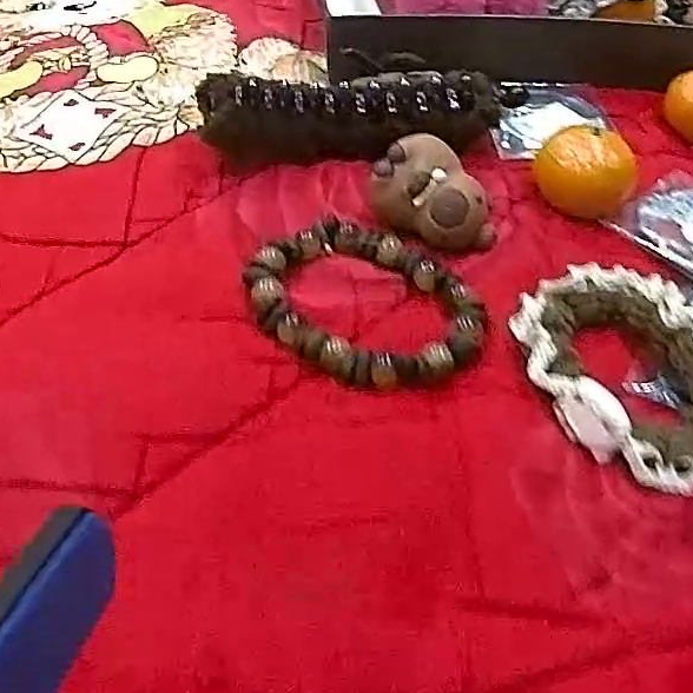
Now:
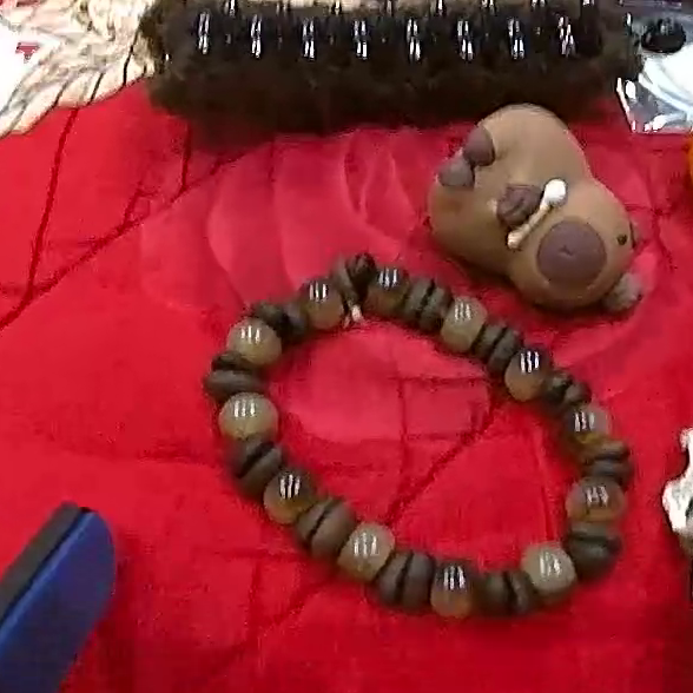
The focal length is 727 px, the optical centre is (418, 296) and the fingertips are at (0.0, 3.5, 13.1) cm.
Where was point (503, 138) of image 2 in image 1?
[409, 148]
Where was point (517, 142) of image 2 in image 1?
[417, 149]
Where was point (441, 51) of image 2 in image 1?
[377, 110]
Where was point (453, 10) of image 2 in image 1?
[384, 87]
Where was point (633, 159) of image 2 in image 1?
[499, 173]
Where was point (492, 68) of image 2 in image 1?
[409, 121]
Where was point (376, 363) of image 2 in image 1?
[339, 272]
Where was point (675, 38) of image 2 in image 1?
[522, 96]
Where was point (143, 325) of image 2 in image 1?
[200, 258]
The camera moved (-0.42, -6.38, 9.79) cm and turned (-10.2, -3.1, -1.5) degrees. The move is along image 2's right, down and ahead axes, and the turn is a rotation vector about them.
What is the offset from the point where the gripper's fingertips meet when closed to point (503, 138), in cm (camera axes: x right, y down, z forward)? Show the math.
Match in image 1: (409, 148)
Lens distortion: small
Corrected for the turn = (409, 148) rotated by (10.2, 3.1, 1.5) degrees = (455, 7)
Disparity in y = 7 - 138 = -131 px
Pixels from centre = 7 - 296 = -289 px
Depth = (focal length × move down - pixels from centre × move ahead) / disparity = (727 × (-6.38) - (-289) × 9.79) / (-131) = (-4638.26 - (-2829.31)) / (-131) = -1808.95 / (-131) = 13.8 cm
Right of the camera = (x - centre x) × depth / focal length = (503 - 418) × 13.8 / 727 = 1.6 cm
Down from the camera = (y - centre y) × depth / focal length = (138 - 296) × 13.8 / 727 = -3.0 cm
From the fingertips = (right, down, depth) - fingertips = (1.6, -3.0, 13.8) - (0.0, 3.5, 13.1) = (1.6, -6.5, 0.7) cm
Between the fingers? no
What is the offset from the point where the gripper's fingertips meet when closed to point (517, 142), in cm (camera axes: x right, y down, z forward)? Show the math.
Match in image 1: (417, 149)
Lens distortion: small
Corrected for the turn = (417, 149) rotated by (10.2, 3.1, 1.5) degrees = (463, 8)
Disparity in y = 8 - 142 = -134 px
Pixels from centre = 8 - 296 = -288 px
Depth = (focal length × move down - pixels from centre × move ahead) / disparity = (727 × (-6.38) - (-288) × 9.79) / (-134) = (-4638.26 - (-2819.52)) / (-134) = -1818.74 / (-134) = 13.6 cm
Right of the camera = (x - centre x) × depth / focal length = (517 - 418) × 13.6 / 727 = 1.9 cm
Down from the camera = (y - centre y) × depth / focal length = (142 - 296) × 13.6 / 727 = -2.9 cm
From the fingertips = (right, down, depth) - fingertips = (1.9, -2.9, 13.6) - (0.0, 3.5, 13.1) = (1.9, -6.4, 0.5) cm
Between the fingers? no
